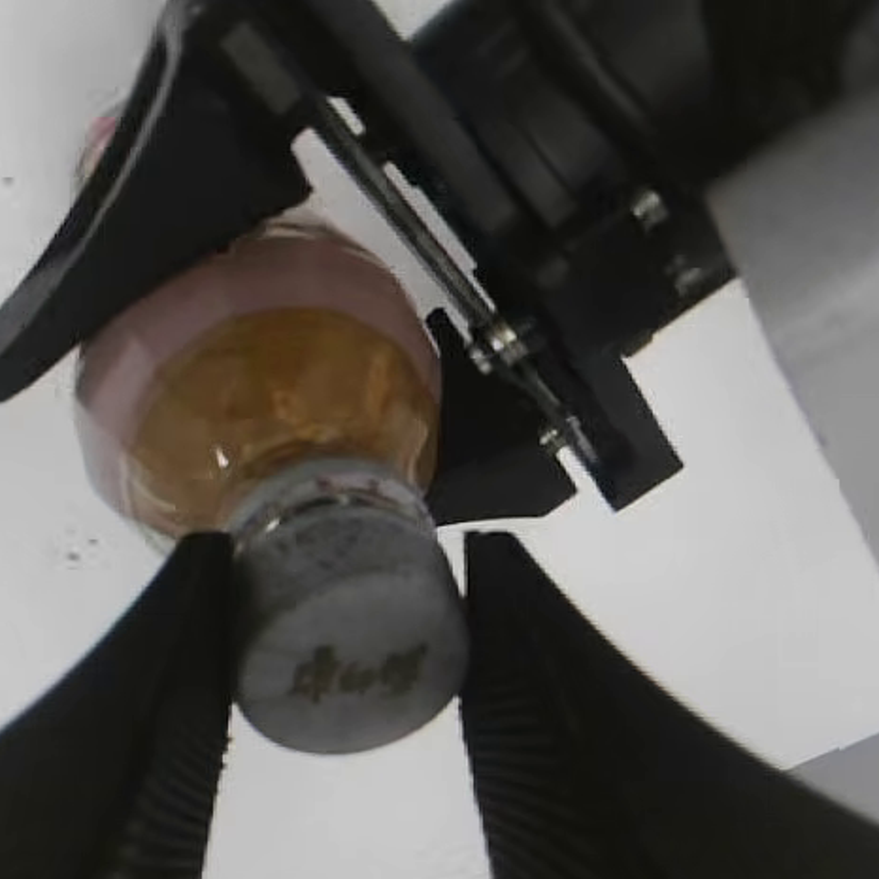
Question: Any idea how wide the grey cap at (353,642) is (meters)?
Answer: 0.025 m.

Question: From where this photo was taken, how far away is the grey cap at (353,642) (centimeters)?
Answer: 10.5 cm.

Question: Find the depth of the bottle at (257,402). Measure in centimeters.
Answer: 13.1 cm.

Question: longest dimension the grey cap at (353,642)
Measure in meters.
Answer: 0.035 m.

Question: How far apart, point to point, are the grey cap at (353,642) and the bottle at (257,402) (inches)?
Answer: 1.6 in.

